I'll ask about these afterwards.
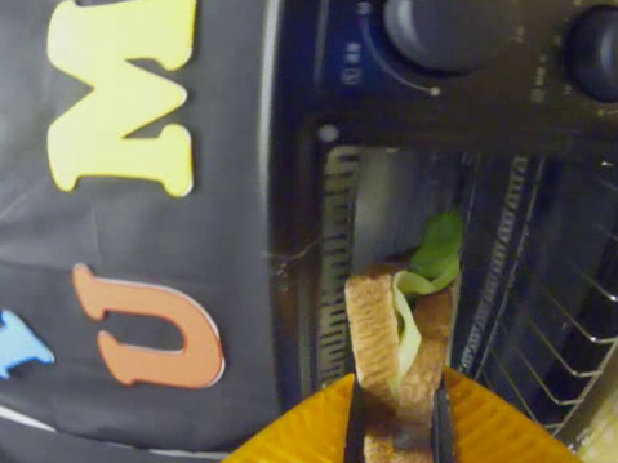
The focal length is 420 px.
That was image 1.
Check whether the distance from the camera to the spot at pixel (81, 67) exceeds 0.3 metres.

Yep

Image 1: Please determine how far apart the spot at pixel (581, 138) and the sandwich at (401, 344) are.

Approximately 0.102 metres

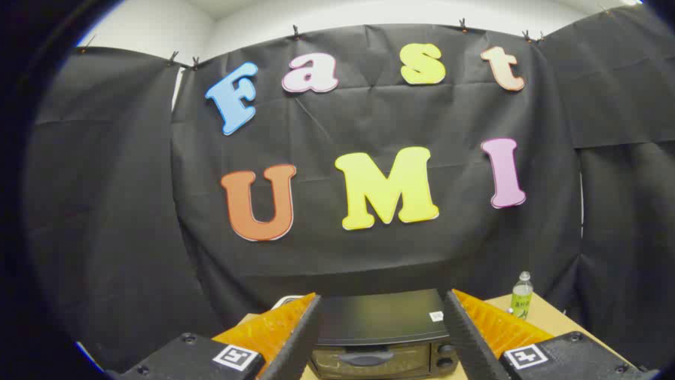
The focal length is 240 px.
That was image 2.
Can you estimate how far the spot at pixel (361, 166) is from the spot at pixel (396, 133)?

Approximately 0.197 metres

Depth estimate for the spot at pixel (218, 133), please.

Approximately 0.951 metres

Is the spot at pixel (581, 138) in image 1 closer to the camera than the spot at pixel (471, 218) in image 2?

Yep

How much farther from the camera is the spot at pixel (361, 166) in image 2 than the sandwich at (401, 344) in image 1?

0.752 metres

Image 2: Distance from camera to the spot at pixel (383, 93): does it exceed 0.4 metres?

Yep

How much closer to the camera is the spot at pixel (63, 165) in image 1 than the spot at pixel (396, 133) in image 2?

0.238 metres

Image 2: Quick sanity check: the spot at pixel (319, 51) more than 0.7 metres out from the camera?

Yep

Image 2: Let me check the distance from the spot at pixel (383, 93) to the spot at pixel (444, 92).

Approximately 0.261 metres

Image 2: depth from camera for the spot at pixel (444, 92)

Approximately 0.864 metres

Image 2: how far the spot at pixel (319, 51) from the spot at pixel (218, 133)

Approximately 0.611 metres

